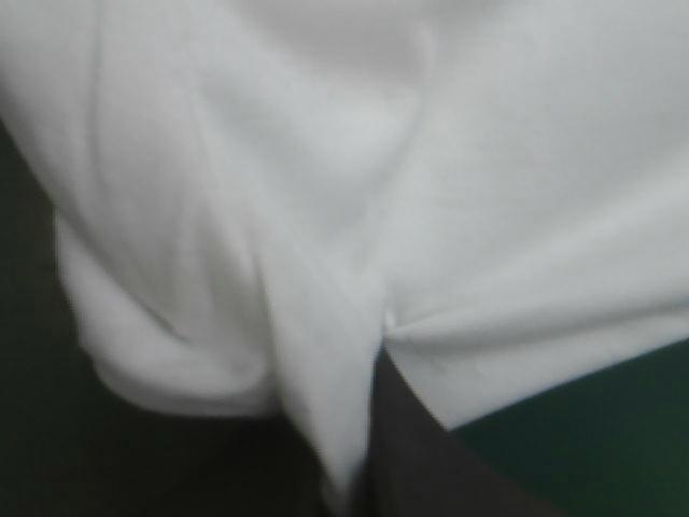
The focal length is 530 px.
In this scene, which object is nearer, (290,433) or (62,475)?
(290,433)

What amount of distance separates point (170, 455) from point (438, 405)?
6.1 centimetres

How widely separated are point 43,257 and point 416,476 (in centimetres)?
8.3

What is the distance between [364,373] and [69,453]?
71 mm

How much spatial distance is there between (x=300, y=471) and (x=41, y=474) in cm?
8.2

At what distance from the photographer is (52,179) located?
10.2 centimetres

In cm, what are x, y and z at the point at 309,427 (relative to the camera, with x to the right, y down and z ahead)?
(-0.5, 2.9, 8.0)

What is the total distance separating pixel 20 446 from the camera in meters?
0.116

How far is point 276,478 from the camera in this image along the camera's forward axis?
0.066 meters

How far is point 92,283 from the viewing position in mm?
107

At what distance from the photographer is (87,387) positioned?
11.4 centimetres

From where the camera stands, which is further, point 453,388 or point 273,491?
point 453,388

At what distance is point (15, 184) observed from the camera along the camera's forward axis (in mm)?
102

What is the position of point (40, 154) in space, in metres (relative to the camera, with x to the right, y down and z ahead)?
(-0.056, -0.014, 0.100)

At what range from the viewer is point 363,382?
93 mm

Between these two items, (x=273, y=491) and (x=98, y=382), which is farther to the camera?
(x=98, y=382)

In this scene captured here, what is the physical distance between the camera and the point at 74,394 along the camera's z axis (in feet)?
0.374

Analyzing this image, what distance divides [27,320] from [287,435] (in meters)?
0.065

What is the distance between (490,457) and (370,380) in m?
0.050

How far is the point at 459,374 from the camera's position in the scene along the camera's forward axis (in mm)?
119

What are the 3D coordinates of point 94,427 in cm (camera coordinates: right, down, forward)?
(-5.3, 4.2, 11.6)
